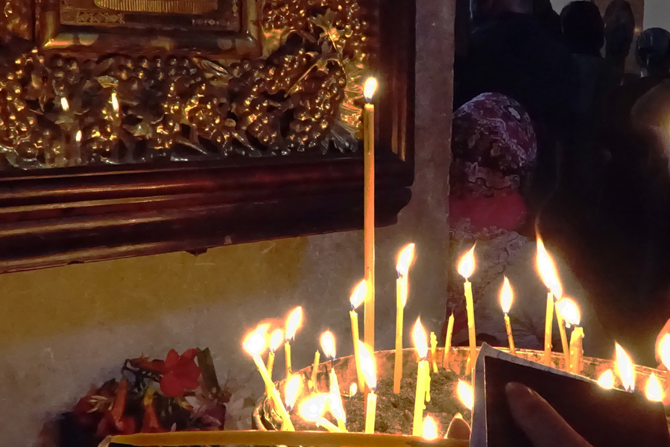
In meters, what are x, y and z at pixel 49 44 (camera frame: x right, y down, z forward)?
(-0.39, -0.25, 1.47)

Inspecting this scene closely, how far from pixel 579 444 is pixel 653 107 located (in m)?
4.00

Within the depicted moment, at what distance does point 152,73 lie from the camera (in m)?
1.60

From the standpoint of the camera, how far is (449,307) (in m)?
2.55

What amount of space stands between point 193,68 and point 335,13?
308 mm

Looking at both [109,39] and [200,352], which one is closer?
[109,39]

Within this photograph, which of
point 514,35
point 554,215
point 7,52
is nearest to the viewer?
point 7,52

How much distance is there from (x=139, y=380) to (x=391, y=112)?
2.09ft

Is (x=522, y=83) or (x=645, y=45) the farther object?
(x=645, y=45)

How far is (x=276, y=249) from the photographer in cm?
201

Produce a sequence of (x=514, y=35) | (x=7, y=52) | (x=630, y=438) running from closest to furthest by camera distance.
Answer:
(x=630, y=438), (x=7, y=52), (x=514, y=35)

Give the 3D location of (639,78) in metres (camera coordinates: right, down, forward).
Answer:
(1.62, -0.77, 5.47)

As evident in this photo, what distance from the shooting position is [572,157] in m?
4.18

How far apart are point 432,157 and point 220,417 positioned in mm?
731

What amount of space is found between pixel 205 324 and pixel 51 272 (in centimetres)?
33

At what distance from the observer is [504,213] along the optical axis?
3.03 metres

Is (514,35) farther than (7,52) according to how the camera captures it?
Yes

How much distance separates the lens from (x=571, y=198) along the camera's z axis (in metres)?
4.48

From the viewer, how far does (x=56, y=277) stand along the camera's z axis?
1726mm

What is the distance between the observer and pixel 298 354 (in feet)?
6.91

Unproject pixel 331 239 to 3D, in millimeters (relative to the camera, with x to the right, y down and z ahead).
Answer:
(-6, 30, 2083)

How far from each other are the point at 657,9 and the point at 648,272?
8868mm

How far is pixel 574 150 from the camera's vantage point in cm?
417
